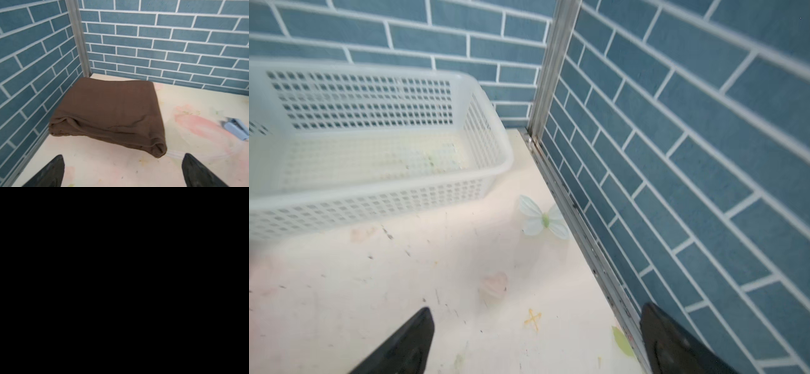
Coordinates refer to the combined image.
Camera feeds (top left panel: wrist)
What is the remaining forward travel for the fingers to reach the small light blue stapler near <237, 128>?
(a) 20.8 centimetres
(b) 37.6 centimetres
(a)
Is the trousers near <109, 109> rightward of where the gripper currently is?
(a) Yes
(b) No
(b)
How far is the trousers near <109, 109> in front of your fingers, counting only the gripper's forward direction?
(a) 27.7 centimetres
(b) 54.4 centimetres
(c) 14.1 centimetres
(a)
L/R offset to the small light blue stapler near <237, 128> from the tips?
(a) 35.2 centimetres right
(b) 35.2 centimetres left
(a)
